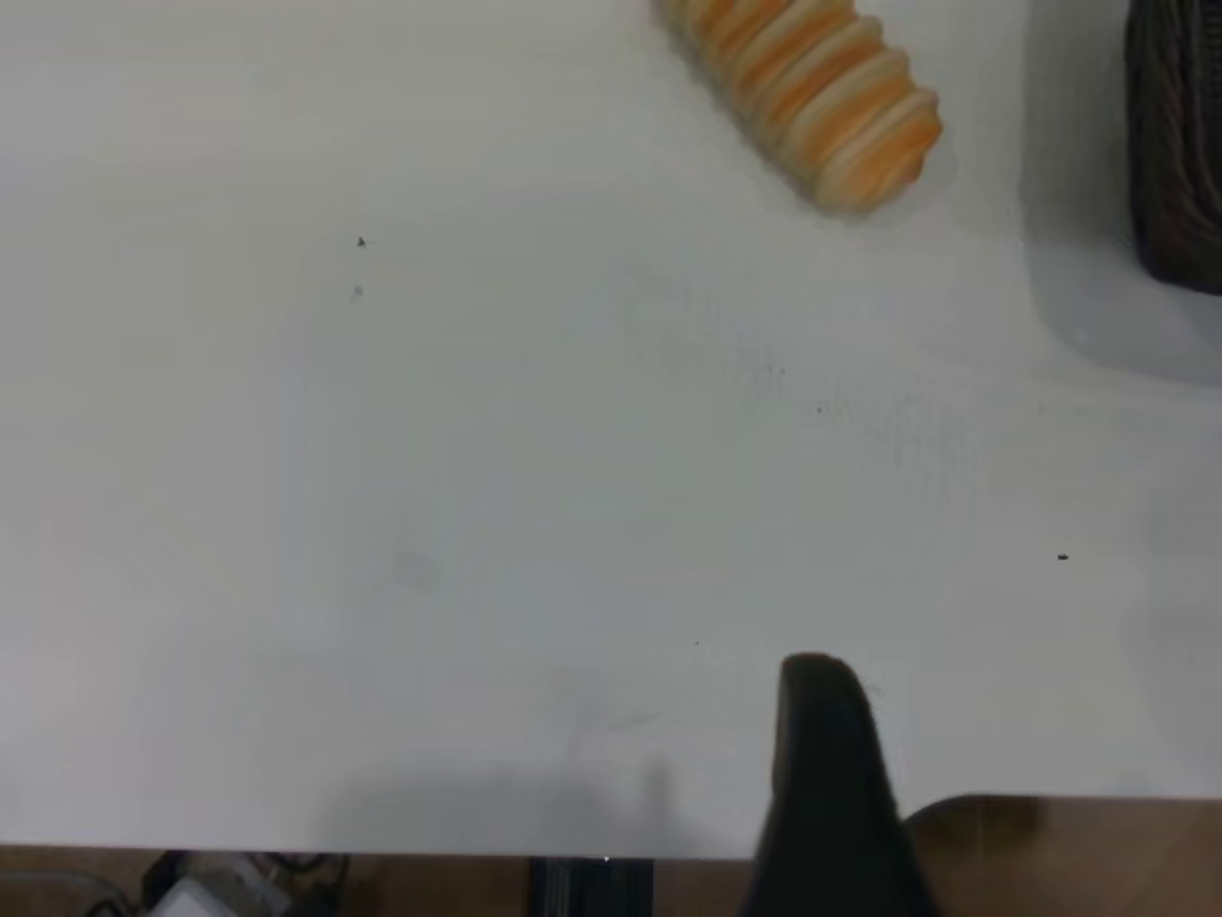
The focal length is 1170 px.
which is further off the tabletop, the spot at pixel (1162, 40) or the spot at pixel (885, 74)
The spot at pixel (1162, 40)
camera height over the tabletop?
About 43.1 centimetres
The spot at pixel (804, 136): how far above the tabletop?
About 3.0 centimetres
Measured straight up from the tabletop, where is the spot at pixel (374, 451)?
About 0.0 centimetres
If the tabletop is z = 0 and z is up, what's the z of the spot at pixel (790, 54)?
About 3.7 centimetres
